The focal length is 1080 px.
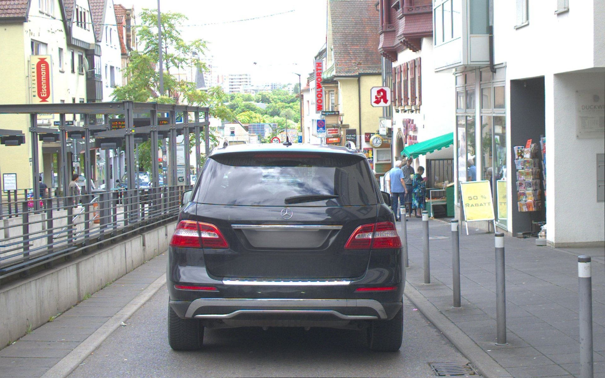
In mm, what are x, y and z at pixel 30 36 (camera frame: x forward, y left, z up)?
(50120, 12524, 6850)

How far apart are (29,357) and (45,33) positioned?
45.9 metres

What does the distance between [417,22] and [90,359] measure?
87.9 feet

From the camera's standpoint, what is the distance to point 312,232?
7.99 meters

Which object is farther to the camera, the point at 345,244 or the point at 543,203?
the point at 543,203

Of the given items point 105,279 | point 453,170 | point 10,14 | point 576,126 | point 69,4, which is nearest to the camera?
point 105,279

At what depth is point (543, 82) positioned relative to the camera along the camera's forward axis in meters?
21.2

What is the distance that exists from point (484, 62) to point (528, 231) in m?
3.79

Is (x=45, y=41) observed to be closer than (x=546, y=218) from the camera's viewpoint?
No

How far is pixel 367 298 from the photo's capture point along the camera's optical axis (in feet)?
26.0

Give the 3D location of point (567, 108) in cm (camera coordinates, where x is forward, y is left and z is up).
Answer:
(1796, -445, 127)

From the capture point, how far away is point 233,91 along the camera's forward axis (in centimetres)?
3824

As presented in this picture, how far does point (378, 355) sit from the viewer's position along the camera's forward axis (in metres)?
8.77

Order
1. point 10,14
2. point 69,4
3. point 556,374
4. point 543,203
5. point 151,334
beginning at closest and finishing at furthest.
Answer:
point 556,374 < point 151,334 < point 543,203 < point 10,14 < point 69,4

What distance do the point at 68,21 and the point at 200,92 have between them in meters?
26.2

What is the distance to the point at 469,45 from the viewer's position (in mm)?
23023

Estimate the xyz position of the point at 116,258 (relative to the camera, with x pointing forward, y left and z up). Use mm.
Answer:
(13961, 2378, -940)

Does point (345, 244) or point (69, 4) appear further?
point (69, 4)

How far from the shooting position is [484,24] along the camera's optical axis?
24.7 metres

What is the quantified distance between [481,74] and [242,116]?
11337 millimetres

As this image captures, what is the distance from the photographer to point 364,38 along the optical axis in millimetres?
70908

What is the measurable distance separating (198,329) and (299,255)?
1.06 m

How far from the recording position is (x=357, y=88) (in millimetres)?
69513
